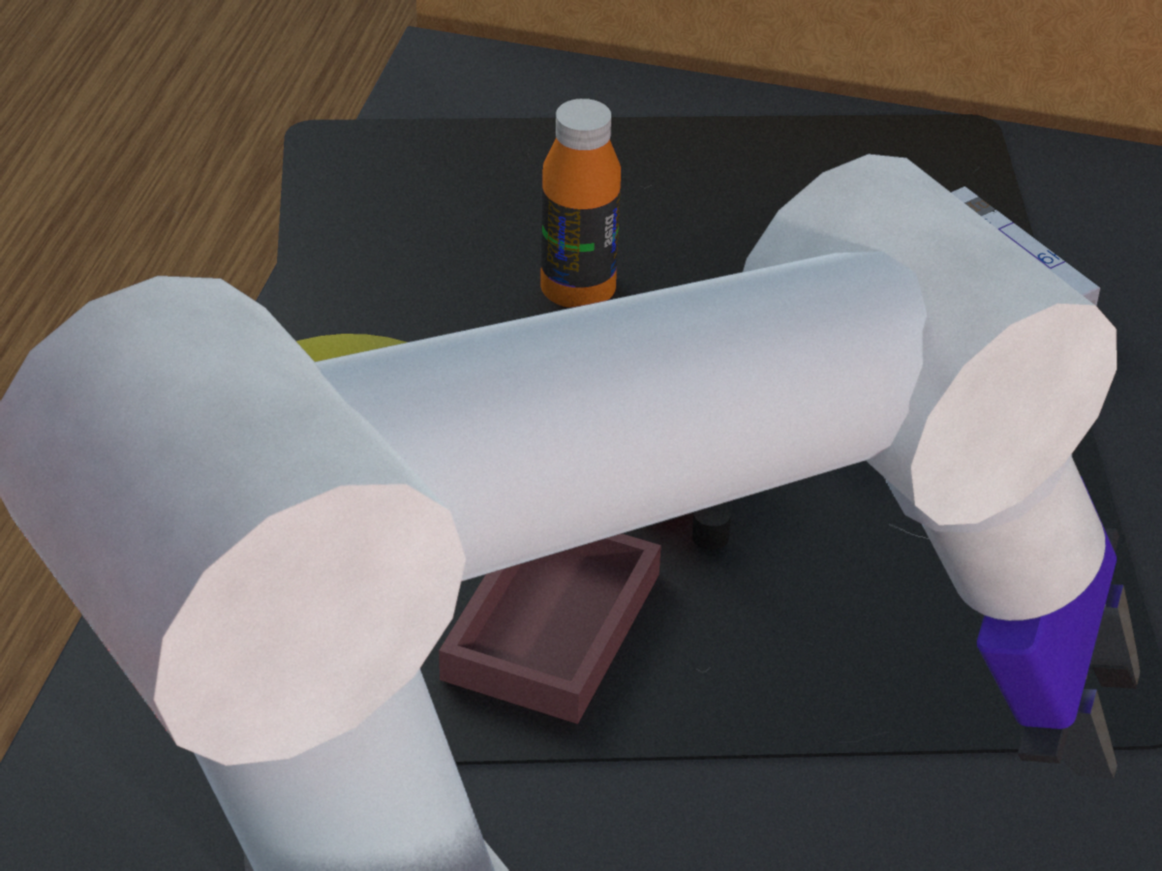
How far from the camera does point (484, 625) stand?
126.5cm

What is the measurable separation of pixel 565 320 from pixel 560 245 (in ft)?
2.161

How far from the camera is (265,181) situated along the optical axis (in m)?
2.993

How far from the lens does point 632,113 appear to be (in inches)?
63.32

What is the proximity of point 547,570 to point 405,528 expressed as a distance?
2.058 ft

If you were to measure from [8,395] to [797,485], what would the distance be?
2.321 feet

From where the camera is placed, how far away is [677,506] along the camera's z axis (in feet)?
2.613

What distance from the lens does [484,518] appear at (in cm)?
72.5

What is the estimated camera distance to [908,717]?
4.038 feet

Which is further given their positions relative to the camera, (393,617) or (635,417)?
(635,417)

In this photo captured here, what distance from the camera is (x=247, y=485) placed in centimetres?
64.5

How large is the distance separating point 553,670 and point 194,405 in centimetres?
59.5

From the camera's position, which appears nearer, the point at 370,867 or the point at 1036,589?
the point at 370,867

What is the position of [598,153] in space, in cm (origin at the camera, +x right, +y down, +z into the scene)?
(1.0, -15.4, 139.8)

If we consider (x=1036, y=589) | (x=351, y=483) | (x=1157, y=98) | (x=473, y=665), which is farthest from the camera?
(x=1157, y=98)

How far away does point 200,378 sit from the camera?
0.675m

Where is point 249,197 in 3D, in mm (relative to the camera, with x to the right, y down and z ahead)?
(-384, -275, 2968)

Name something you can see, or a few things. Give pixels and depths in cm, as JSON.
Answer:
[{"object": "tray", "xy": [551, 625], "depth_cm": 126.6}]
